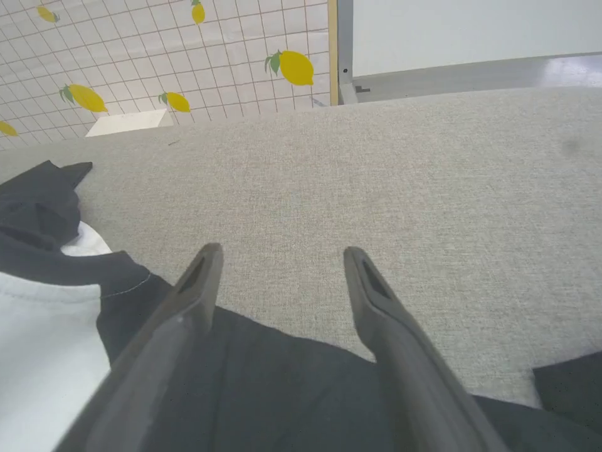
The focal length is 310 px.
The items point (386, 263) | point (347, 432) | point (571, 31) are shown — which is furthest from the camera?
point (571, 31)

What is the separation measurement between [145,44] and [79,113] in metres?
0.309

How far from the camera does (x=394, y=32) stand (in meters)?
0.819

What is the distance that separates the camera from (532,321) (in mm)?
171

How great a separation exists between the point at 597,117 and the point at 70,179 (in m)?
0.478

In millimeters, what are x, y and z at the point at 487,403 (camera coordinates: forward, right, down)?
(145, 84, 80)

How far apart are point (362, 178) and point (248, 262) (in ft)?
0.369

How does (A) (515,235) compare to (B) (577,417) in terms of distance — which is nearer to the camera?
(B) (577,417)

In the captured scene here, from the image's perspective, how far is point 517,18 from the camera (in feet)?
2.601

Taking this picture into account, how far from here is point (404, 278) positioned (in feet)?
0.627

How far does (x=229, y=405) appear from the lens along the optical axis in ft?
0.471

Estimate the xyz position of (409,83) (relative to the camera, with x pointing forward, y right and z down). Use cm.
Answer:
(92.4, 31.4, -41.4)

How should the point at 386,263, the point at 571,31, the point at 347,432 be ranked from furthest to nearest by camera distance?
the point at 571,31
the point at 386,263
the point at 347,432

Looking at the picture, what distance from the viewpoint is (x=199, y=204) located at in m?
0.243

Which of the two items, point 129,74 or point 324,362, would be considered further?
point 129,74

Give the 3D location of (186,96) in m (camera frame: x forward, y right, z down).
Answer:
(0.770, -0.295, -0.335)

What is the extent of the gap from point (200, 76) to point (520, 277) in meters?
0.767

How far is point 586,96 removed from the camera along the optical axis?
0.993 feet

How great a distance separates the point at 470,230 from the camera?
0.211 metres

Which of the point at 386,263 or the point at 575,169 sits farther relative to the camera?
the point at 575,169

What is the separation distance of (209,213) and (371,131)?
0.166 m

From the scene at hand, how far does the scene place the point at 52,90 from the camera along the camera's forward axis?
2.443ft

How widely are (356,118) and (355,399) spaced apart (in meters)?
0.249
